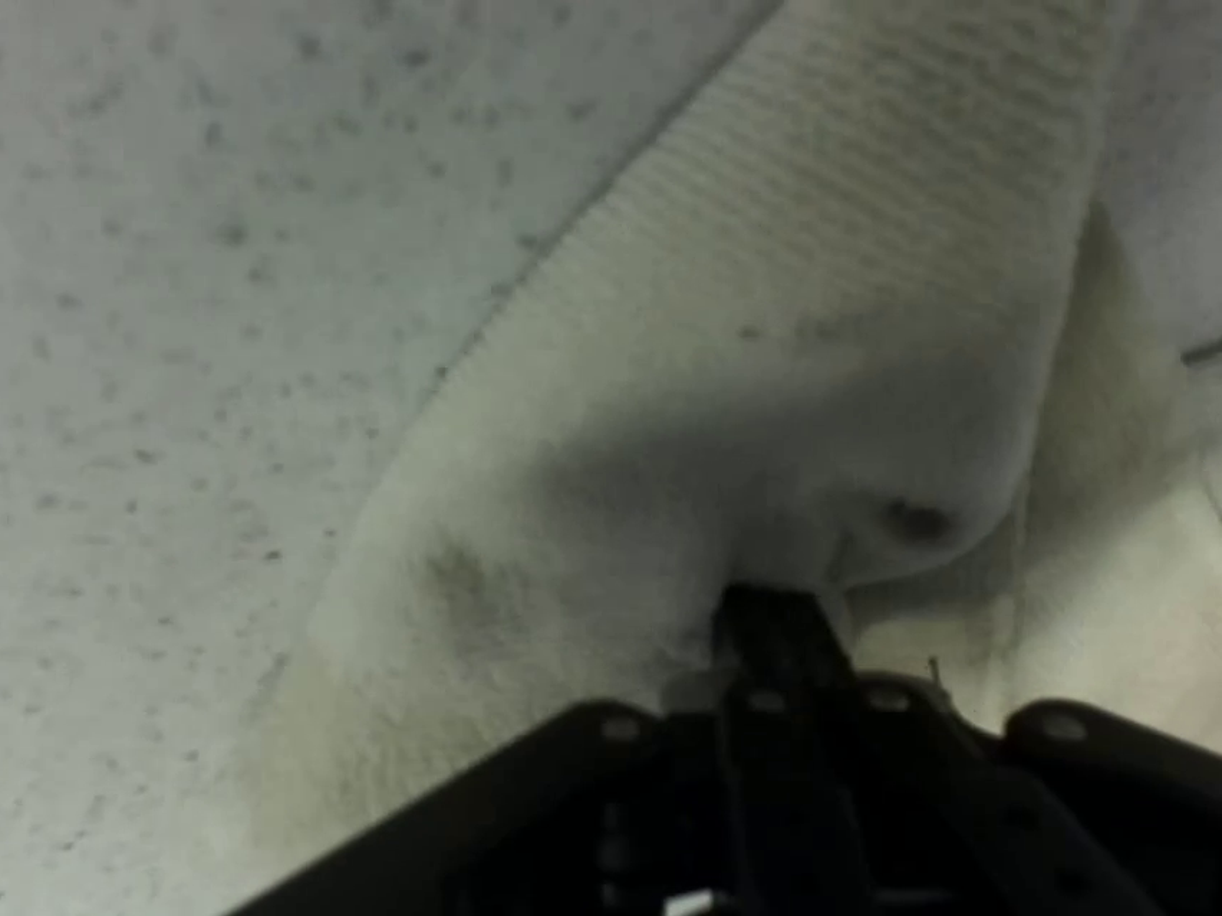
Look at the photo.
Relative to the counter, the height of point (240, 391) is 0.0 cm.
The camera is 10.8 cm above the counter.
